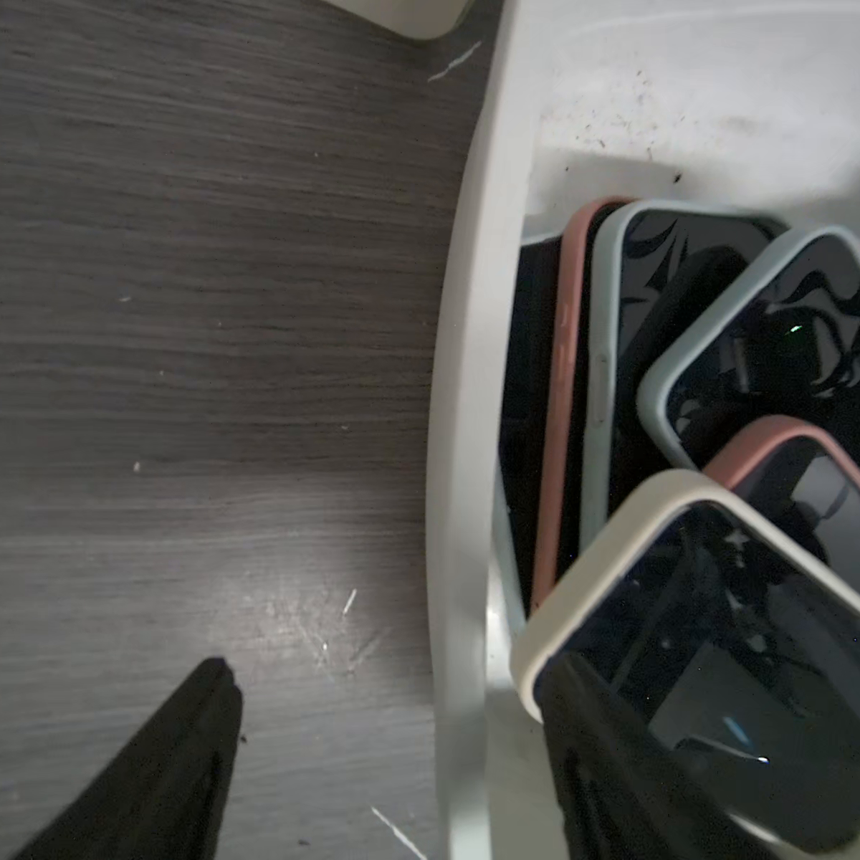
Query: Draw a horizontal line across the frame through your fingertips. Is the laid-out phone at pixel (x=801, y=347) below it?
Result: No.
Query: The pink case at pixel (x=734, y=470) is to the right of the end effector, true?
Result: Yes.
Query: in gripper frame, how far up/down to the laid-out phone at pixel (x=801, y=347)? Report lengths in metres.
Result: 0.044 up
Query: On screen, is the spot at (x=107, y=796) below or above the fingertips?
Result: Below.
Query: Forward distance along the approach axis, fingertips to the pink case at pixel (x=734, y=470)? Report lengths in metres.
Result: 0.035
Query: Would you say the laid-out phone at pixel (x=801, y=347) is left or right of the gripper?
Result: right
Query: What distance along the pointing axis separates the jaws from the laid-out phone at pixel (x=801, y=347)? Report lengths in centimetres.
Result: 6.2
